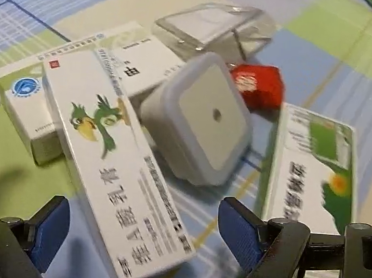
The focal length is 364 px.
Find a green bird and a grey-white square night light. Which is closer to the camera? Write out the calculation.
Green bird: pixel (115, 165), depth ~ 16.9 cm
Grey-white square night light: pixel (202, 117), depth ~ 19.6 cm
Depths: 16.9 < 19.6
Closer: green bird
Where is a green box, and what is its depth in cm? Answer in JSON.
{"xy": [313, 165], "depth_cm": 18.7}
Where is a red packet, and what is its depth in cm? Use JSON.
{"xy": [258, 86], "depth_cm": 24.4}
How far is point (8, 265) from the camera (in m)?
0.071
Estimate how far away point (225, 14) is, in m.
0.265
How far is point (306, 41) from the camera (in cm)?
33.0
